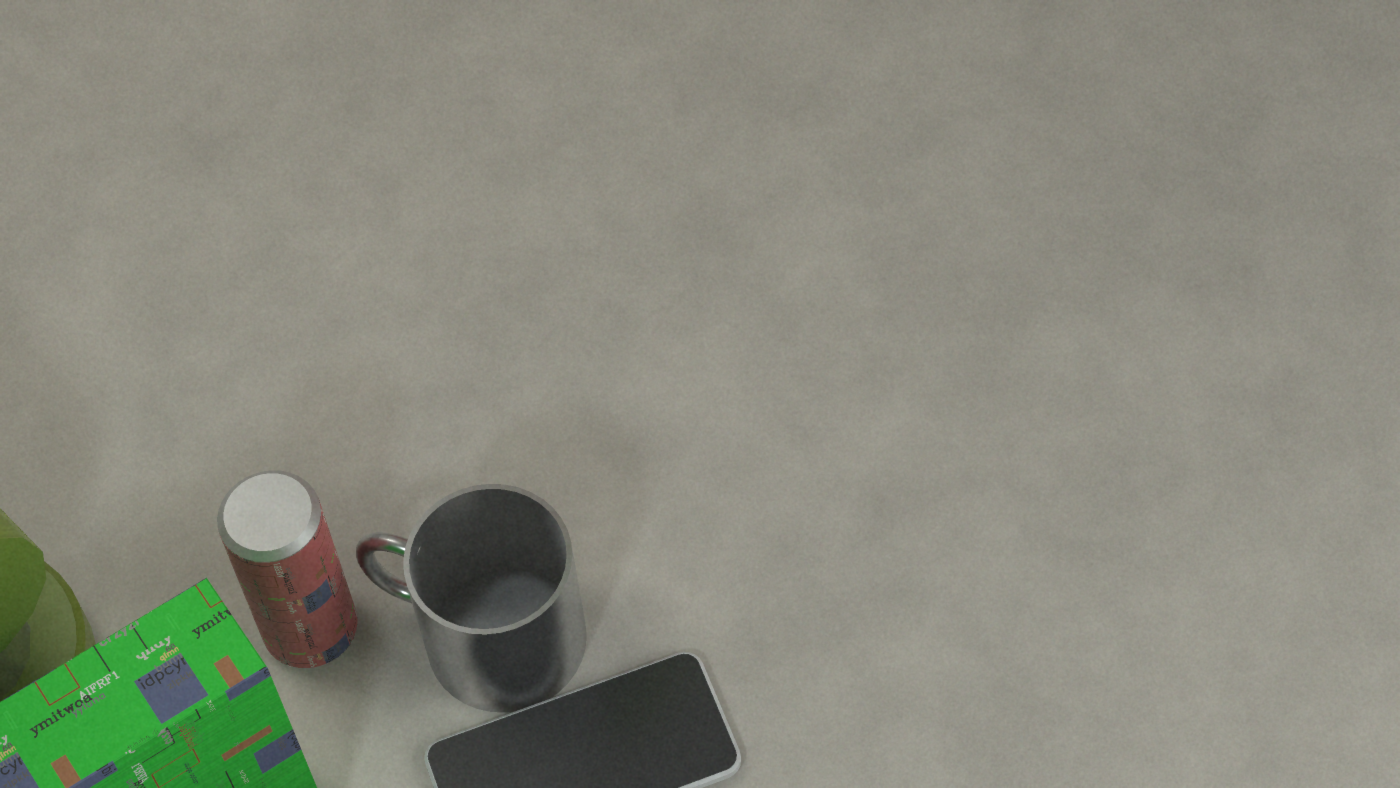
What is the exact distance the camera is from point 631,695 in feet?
4.788

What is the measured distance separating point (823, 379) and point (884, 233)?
0.108m

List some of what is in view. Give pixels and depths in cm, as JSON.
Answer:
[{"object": "mug", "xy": [489, 584], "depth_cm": 150.2}, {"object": "phone", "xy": [601, 737], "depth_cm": 144.7}]

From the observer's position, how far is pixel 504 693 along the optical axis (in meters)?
1.446

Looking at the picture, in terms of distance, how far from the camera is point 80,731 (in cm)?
124.2

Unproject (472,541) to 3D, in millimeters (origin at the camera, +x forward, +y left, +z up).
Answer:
(1472, 123, -80)

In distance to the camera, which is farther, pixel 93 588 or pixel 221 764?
pixel 93 588

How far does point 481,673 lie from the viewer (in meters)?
1.425

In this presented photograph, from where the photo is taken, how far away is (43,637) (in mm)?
1462

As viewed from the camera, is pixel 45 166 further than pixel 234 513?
Yes

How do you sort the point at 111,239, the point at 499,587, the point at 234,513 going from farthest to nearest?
the point at 111,239 > the point at 499,587 > the point at 234,513

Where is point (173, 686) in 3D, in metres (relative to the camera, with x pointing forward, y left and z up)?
(1.252, 0.242, -0.135)

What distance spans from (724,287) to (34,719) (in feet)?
1.714

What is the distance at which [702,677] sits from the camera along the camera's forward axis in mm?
1463

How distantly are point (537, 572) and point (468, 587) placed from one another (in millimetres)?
39

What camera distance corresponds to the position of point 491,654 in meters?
1.404

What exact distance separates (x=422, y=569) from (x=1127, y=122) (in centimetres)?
52.4

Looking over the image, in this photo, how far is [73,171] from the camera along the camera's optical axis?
65.55 inches
